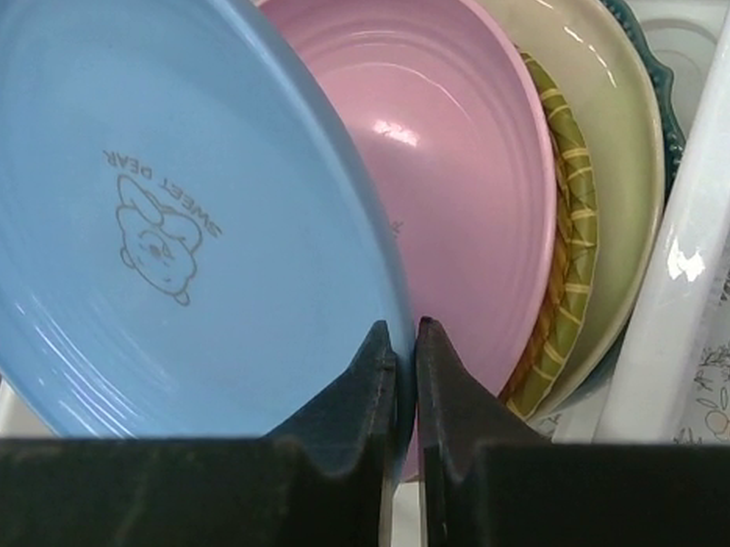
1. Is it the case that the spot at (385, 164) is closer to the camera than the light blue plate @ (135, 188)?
No
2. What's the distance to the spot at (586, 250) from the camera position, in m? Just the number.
0.180
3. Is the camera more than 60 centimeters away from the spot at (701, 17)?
No
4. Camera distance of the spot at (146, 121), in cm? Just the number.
16.7
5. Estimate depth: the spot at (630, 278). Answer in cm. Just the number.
19.1
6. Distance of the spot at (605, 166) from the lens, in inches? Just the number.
7.9
